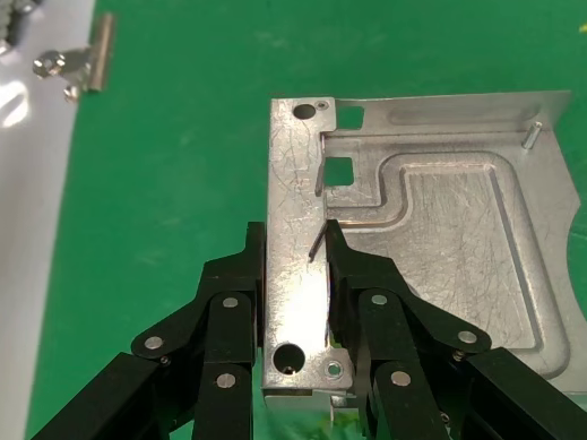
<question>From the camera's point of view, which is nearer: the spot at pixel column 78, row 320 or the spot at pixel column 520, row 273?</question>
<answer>The spot at pixel column 520, row 273 is closer.</answer>
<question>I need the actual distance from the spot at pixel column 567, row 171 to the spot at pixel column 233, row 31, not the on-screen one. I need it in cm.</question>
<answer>They're about 20.8 centimetres apart.</answer>
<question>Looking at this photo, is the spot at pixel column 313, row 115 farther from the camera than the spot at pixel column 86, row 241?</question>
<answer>No</answer>
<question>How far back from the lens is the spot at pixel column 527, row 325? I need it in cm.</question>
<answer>Close to 17.1 centimetres.</answer>
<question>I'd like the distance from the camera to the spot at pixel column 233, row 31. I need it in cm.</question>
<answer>That's 31.0 centimetres.</answer>
